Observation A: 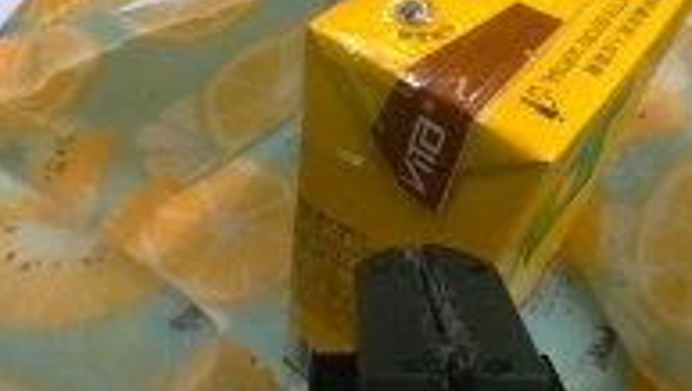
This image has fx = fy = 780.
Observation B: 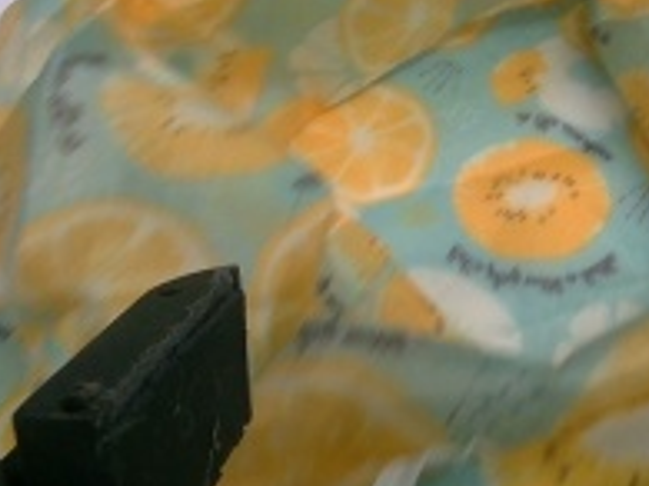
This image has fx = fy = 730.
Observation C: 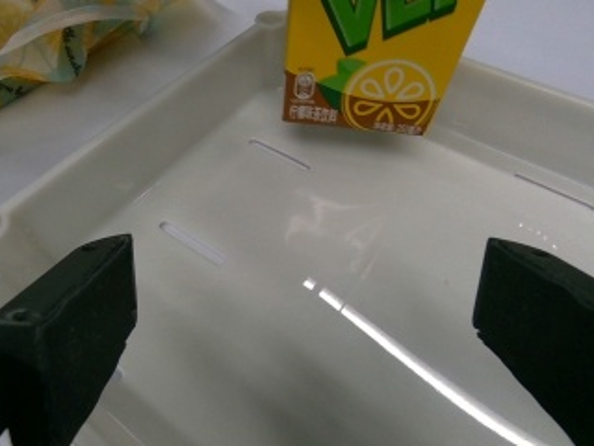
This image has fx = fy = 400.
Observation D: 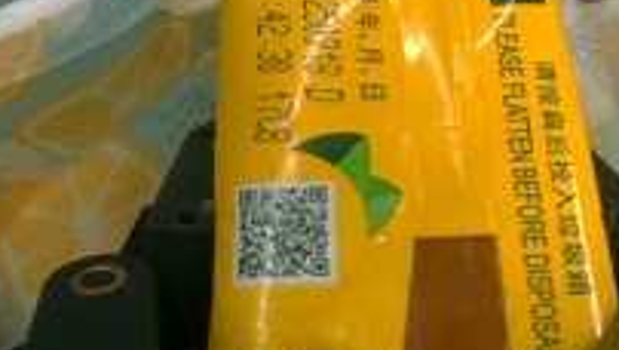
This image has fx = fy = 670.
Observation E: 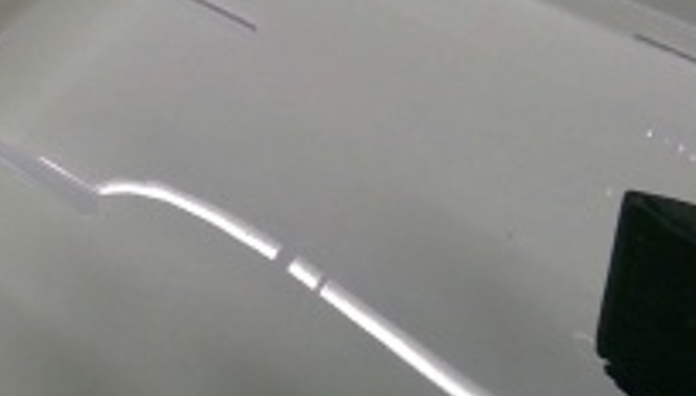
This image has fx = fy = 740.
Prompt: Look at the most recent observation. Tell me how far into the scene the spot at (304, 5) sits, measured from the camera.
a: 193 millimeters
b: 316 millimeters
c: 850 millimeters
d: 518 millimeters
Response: a

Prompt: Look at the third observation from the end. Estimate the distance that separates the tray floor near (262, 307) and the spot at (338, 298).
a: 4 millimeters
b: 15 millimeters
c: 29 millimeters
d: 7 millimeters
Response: c

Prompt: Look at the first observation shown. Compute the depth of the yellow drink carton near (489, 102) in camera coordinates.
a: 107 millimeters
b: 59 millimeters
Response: a

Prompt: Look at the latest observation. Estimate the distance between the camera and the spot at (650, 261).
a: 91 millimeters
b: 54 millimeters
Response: a

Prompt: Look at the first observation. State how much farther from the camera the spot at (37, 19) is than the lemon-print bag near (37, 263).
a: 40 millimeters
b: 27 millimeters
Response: a

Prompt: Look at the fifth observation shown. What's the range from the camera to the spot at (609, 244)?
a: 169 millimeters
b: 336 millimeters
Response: a

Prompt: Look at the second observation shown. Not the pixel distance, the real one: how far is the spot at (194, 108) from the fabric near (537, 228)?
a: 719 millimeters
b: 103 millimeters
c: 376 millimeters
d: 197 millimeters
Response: b

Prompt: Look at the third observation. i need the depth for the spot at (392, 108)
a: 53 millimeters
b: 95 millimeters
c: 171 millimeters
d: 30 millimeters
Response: c

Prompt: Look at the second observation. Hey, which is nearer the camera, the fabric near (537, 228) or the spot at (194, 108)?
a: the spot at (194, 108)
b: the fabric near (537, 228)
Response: a

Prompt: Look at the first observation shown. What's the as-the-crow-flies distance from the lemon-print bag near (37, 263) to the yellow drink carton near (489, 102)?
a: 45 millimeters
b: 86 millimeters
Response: b

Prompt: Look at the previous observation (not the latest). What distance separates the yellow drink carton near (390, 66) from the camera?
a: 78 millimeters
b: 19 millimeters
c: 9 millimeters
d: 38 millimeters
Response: a

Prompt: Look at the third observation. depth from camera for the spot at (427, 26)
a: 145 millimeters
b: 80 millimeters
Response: a

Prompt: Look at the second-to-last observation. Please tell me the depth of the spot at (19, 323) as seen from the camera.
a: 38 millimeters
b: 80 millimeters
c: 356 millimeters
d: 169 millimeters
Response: d

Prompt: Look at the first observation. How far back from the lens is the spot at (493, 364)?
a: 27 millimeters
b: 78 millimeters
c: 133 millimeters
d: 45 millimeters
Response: b

